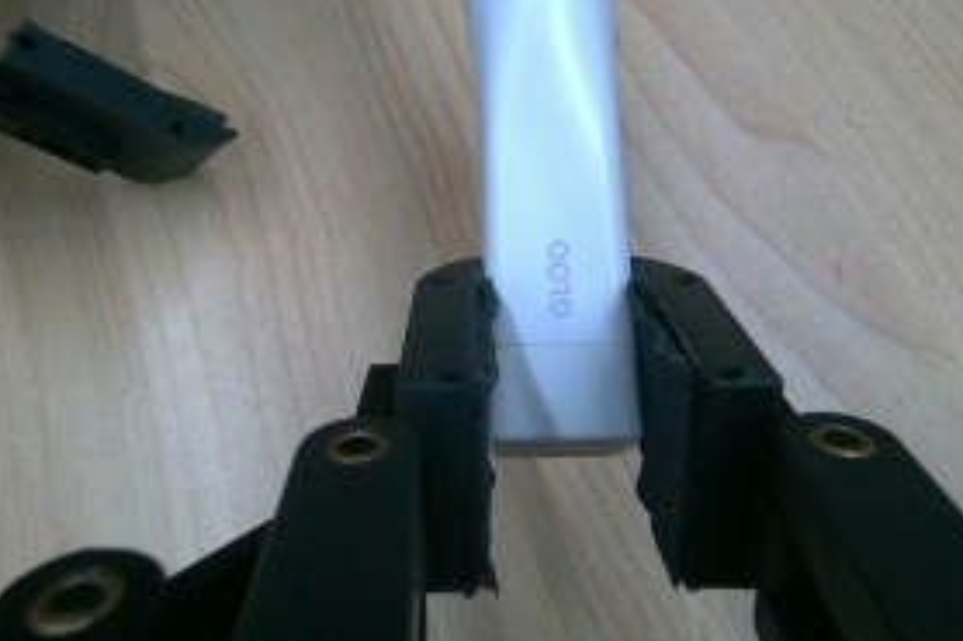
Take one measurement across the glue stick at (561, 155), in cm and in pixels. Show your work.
Real size ~ 1.8 cm
Endpoints: (483, 159), (621, 152)
Apparent size = sqrt((621 - 483)**2 + (159 - 152)**2) = 138 px
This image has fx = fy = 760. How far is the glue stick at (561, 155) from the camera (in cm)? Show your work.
Depth = focal length * real size / apparent size = 760 * 1.8 / 138 = 9.9 cm
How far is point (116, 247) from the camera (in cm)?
15.3
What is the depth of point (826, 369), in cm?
14.2
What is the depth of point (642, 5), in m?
0.179
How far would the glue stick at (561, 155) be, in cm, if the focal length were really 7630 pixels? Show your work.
Depth = focal length * real size / apparent size = 7630 * 1.8 / 138 = 99.5 cm
